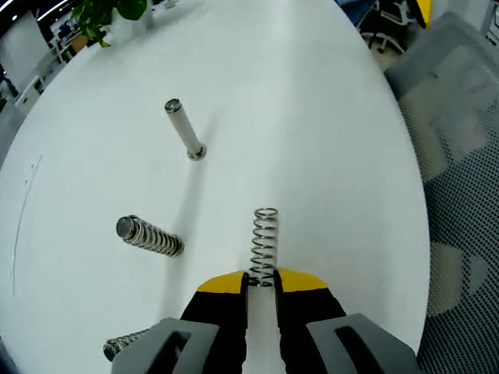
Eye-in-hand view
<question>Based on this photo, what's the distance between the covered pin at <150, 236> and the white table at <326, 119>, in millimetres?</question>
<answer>About 177mm, straight-line.</answer>
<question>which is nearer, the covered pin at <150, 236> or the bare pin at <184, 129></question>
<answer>That's the covered pin.</answer>
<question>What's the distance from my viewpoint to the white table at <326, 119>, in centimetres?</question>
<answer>Roughly 18cm.</answer>
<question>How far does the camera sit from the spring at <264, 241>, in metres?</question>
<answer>It's about 0.13m away.</answer>
